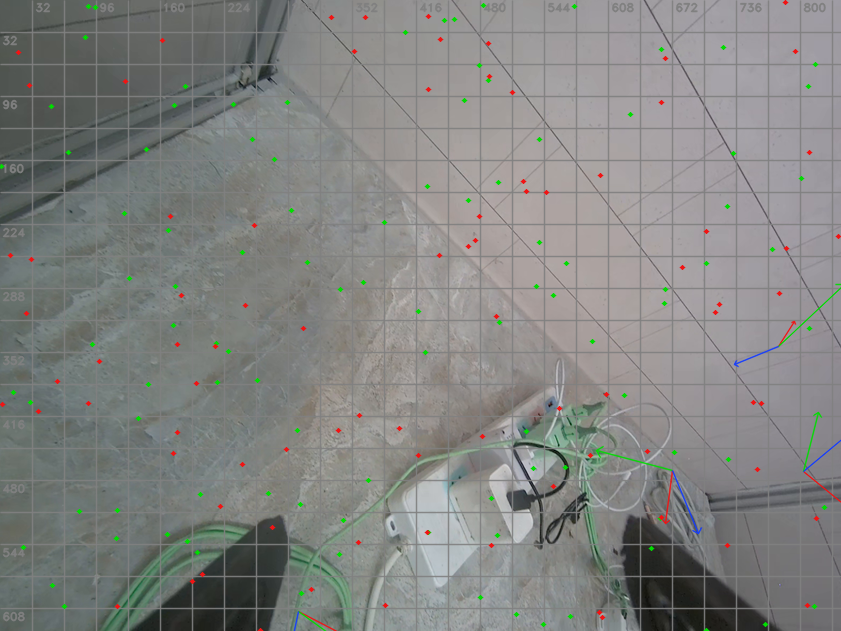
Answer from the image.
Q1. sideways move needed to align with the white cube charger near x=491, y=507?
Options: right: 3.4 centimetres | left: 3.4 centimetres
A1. right: 3.4 centimetres

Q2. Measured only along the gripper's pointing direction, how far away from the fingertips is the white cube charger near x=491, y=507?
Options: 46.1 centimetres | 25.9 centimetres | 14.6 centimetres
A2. 14.6 centimetres

